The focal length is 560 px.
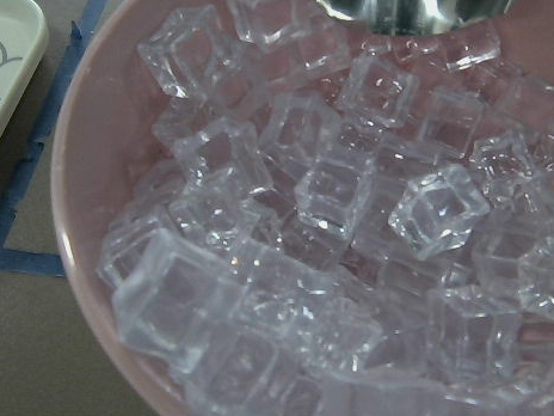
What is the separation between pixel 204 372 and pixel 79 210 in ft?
0.176

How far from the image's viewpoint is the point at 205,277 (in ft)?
0.463

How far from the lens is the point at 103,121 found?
6.70 inches

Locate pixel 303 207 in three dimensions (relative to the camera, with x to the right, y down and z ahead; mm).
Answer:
(9, 0, 190)

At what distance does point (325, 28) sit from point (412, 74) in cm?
4.0

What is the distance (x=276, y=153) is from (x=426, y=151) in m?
0.060

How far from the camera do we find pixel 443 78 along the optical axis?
22.3 cm

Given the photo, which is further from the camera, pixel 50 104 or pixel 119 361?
pixel 50 104

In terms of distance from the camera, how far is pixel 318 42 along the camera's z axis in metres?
0.214

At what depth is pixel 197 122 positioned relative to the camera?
195 mm

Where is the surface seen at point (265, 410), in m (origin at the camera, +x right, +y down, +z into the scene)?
(-0.003, 0.047, 0.132)

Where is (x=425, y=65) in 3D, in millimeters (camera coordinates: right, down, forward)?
(61, -59, 224)

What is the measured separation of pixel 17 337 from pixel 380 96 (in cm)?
17.2

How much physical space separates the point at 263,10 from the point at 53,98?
5.30 inches

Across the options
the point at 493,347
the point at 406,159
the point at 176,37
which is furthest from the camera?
the point at 406,159

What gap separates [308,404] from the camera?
0.436 ft

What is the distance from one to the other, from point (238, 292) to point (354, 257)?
0.062m

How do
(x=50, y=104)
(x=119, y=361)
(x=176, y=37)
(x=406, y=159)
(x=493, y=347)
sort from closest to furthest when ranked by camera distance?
1. (x=119, y=361)
2. (x=493, y=347)
3. (x=176, y=37)
4. (x=406, y=159)
5. (x=50, y=104)

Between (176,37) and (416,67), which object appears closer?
(176,37)

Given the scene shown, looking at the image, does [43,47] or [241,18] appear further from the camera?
[43,47]

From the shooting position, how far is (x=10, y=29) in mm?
302

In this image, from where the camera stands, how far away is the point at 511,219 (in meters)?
0.189

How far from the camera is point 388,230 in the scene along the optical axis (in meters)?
0.192
